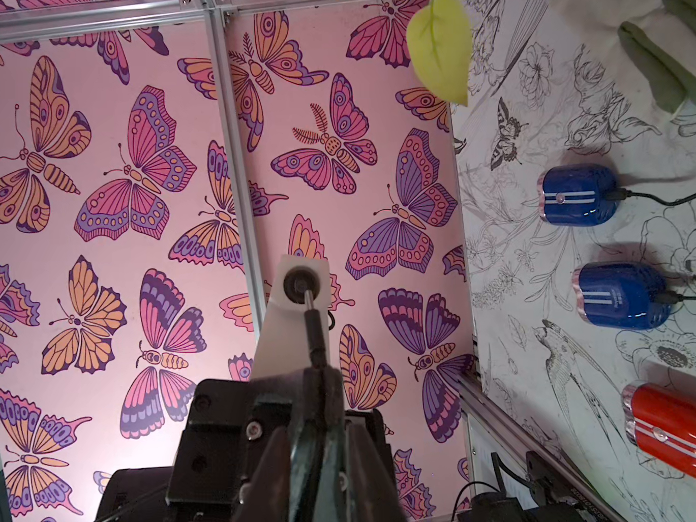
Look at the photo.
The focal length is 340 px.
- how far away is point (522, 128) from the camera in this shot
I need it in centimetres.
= 44.0
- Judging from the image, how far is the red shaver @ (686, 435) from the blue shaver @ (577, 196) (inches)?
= 7.5
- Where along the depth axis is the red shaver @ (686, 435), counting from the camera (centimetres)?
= 28.3
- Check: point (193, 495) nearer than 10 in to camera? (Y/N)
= Y
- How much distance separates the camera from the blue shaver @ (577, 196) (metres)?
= 0.339
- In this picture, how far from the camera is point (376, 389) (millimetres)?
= 729
